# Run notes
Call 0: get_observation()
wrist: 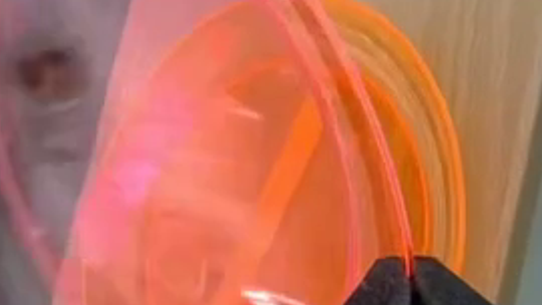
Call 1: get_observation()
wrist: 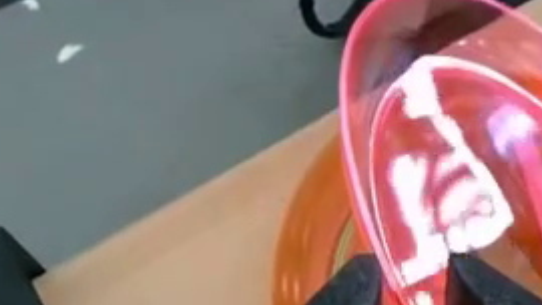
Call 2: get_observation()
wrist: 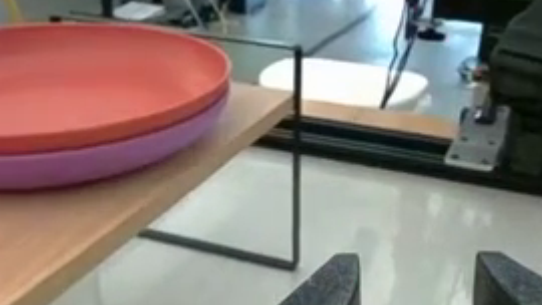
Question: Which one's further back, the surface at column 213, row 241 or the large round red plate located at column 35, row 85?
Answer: The surface at column 213, row 241.

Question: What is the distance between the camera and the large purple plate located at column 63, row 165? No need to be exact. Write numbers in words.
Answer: Thirty centimetres.

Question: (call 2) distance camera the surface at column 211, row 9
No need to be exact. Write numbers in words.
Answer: Four hundred seventy-four centimetres.

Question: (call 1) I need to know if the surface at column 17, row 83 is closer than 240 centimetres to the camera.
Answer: Yes.

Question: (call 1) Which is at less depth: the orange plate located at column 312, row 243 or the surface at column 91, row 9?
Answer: The orange plate located at column 312, row 243.

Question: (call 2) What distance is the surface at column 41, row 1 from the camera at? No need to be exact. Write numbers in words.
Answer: Four hundred ninety-five centimetres.

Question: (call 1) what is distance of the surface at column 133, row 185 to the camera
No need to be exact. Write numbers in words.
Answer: One hundred eleven centimetres.

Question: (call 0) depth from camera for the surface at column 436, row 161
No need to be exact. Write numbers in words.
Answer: Seventeen centimetres.

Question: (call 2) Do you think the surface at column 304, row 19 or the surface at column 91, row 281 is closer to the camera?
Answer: The surface at column 91, row 281.

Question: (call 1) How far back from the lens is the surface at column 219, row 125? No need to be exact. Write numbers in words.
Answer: One hundred sixteen centimetres.

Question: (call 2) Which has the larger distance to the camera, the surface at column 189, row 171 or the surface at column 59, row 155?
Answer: The surface at column 189, row 171.

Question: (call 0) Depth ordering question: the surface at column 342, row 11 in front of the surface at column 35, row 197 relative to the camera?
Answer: No.

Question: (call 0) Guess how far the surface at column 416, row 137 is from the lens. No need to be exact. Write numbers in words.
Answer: Eighteen centimetres.

